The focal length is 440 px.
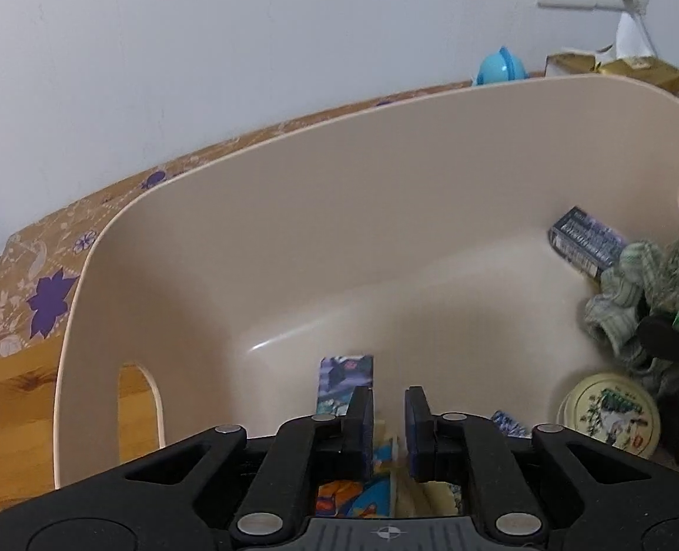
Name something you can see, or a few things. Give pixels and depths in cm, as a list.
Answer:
- green cloth (619, 307): 19.3 cm
- dark box (585, 238): 23.5 cm
- beige plastic tub (331, 189): 20.3 cm
- round tin (608, 422): 16.6 cm

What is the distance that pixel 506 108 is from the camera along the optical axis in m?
0.20

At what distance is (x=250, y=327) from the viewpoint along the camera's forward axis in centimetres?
24.4

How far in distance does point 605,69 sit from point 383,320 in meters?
0.29

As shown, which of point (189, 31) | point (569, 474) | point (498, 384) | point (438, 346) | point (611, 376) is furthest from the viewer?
point (189, 31)

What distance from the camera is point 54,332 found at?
12.15 inches

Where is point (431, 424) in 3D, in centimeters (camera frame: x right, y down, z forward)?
(2.3, 3.7, 10.4)

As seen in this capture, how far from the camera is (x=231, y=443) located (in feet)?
0.29

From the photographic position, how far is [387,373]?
233 millimetres

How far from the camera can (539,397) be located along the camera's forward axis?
0.675 feet

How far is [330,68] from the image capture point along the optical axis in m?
0.41

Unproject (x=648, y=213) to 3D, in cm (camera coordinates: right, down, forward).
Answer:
(18.4, -4.0, 21.6)

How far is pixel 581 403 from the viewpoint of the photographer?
0.573 feet

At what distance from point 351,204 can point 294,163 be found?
0.123 feet

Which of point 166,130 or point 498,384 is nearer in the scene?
point 498,384

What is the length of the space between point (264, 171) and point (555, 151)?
15.7cm

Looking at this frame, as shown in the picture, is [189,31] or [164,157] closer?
[189,31]

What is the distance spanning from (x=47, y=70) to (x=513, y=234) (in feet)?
1.46
